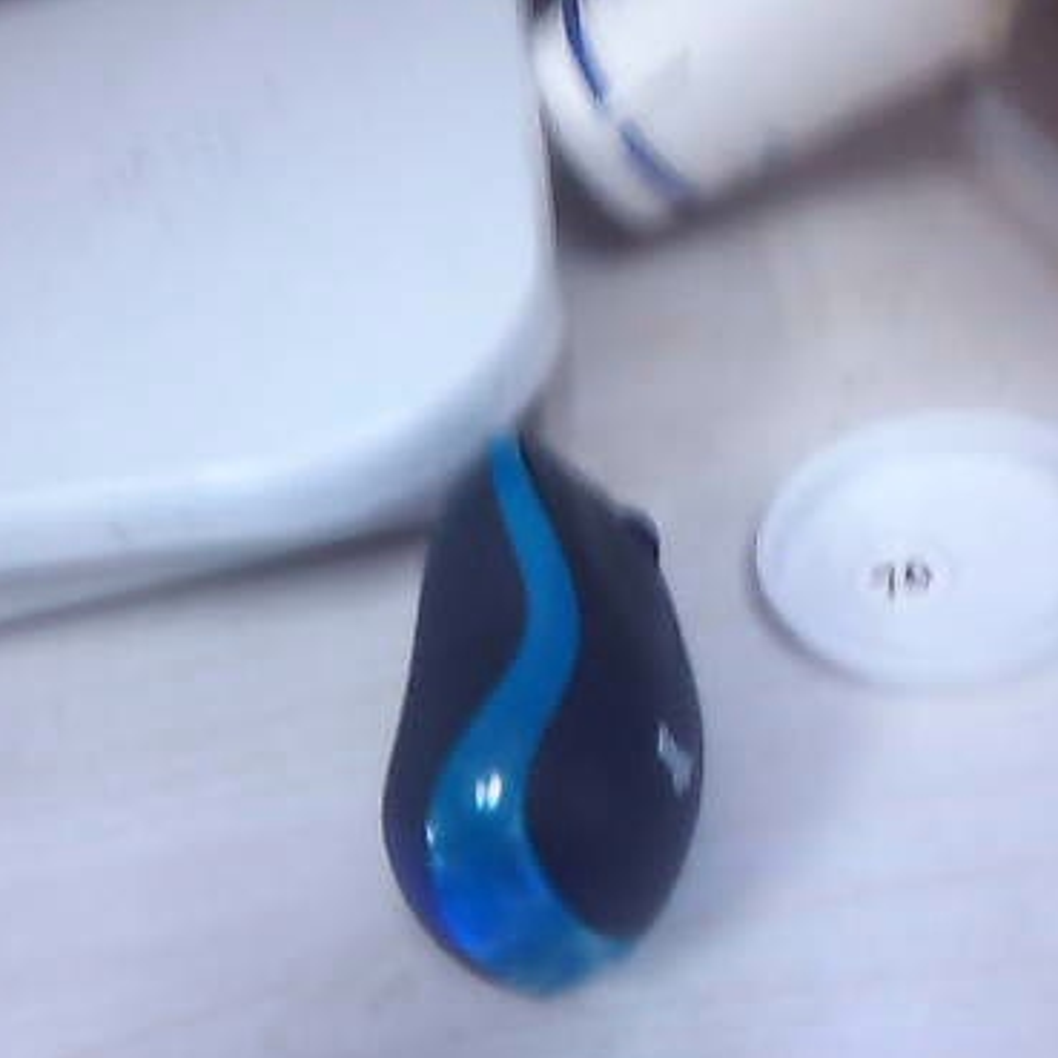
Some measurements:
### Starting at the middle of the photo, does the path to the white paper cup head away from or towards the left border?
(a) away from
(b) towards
(a)

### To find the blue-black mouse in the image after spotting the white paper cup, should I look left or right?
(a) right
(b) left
(b)

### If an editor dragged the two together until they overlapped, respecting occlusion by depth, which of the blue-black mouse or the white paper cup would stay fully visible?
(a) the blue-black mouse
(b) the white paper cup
(a)

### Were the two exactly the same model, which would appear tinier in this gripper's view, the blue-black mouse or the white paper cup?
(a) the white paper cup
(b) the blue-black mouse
(a)

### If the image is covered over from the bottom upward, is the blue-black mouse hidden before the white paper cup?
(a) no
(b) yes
(b)

